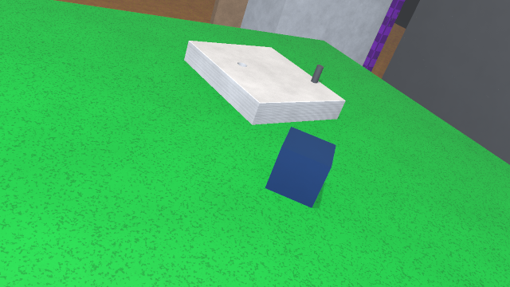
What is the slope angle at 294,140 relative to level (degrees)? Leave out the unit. 0
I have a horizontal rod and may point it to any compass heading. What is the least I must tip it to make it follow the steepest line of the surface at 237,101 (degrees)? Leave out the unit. 90
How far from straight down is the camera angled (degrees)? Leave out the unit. 62
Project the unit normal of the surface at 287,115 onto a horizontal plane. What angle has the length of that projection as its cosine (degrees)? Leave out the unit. 0
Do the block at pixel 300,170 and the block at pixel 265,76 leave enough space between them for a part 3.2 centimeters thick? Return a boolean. true
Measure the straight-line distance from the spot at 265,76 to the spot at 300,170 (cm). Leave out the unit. 17.8
